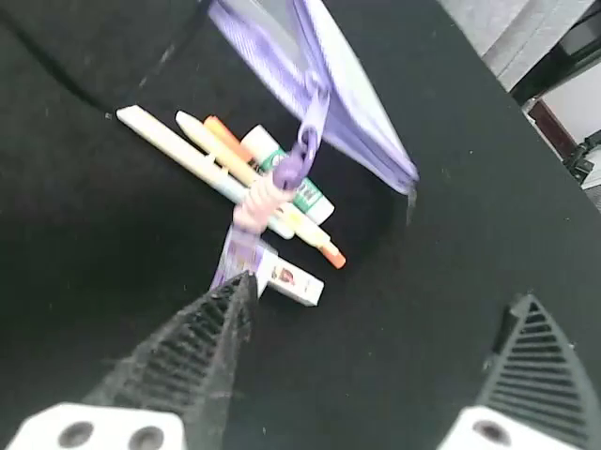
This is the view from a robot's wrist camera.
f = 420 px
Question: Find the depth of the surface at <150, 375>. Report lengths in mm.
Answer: 87 mm.

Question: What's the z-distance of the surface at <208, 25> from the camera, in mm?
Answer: 314 mm.

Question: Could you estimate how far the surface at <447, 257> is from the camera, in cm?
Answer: 34.0 cm.

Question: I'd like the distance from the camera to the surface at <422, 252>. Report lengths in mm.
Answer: 331 mm.

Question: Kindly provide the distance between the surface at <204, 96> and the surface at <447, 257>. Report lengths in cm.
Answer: 22.3 cm.

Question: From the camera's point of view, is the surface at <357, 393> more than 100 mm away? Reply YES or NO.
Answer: YES.

